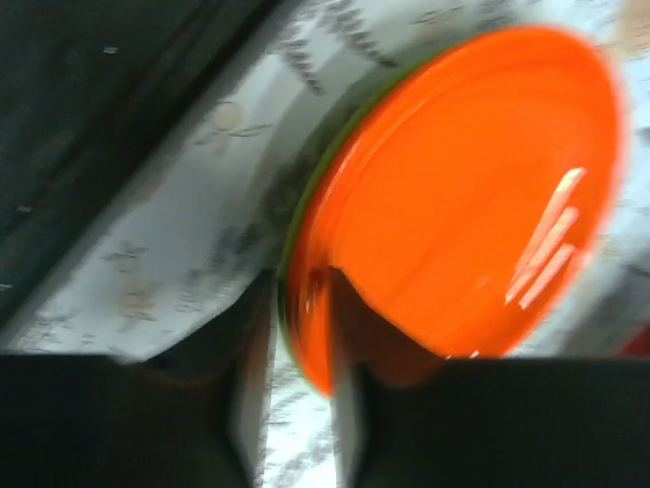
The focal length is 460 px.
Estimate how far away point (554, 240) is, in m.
0.207
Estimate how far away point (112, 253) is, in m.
0.132
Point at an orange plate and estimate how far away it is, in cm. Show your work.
Position in the image: (459, 209)
Edges: (312, 380), (596, 53)
Apparent span = √((596 - 312)² + (380 - 53)²) = 433 px
Real span ≈ 15.4 cm
Depth = focal length × real span / apparent span = 460 × 15.4 / 433 = 16.4 cm
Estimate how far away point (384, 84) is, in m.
0.149
